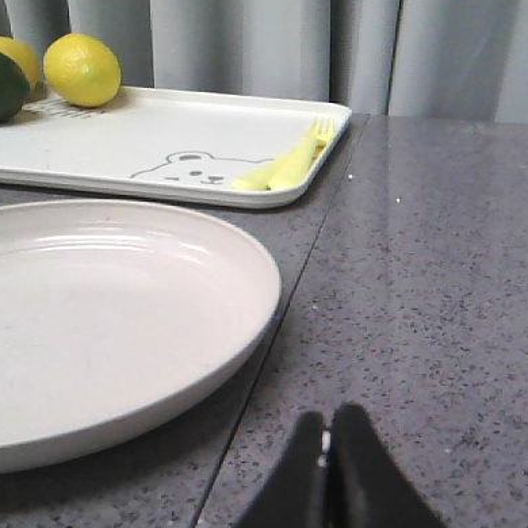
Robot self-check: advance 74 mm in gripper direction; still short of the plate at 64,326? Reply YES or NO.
YES.
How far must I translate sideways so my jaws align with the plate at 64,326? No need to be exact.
117 mm to the left.
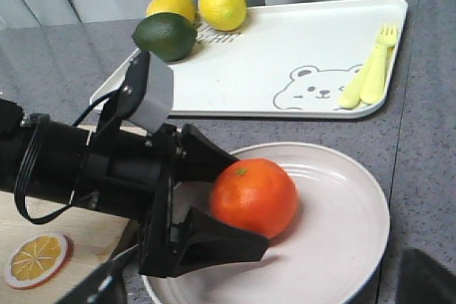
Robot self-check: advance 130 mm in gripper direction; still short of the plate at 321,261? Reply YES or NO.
YES.
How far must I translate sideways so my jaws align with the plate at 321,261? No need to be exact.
44 mm to the right.
